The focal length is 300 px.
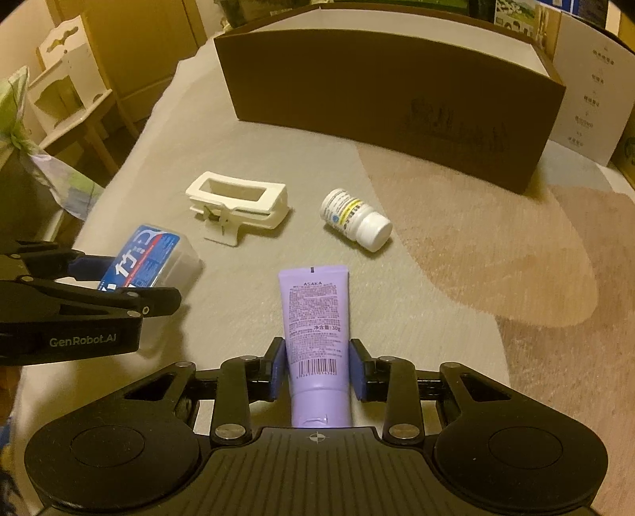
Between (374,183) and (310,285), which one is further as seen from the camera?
(374,183)

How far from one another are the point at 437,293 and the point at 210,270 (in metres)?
0.162

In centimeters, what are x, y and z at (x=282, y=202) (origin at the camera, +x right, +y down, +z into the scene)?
(-2.6, -5.4, 21.8)

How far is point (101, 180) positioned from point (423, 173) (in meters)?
1.479

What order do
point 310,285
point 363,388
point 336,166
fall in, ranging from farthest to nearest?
point 336,166 → point 310,285 → point 363,388

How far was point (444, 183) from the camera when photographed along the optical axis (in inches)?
9.28

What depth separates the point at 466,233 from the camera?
20.5 cm

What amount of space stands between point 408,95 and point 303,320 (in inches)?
7.94

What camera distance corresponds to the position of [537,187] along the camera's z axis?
225 millimetres

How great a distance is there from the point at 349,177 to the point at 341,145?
0.051 metres

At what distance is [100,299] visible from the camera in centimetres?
11.3

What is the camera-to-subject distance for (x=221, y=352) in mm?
178

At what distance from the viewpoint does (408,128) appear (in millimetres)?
237

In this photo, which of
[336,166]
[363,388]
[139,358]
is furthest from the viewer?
[336,166]

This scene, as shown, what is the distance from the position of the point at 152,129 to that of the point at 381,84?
358 mm

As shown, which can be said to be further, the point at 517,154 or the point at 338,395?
the point at 517,154

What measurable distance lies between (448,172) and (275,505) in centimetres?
27.5

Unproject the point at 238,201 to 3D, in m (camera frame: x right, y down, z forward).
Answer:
(-0.058, -0.054, 0.208)

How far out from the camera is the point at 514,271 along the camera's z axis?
0.602ft

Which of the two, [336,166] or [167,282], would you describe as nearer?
[167,282]

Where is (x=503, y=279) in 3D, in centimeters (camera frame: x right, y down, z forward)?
(13.1, 0.4, 18.2)

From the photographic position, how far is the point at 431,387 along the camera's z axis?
8.6 centimetres

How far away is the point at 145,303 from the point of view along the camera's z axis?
14.7cm
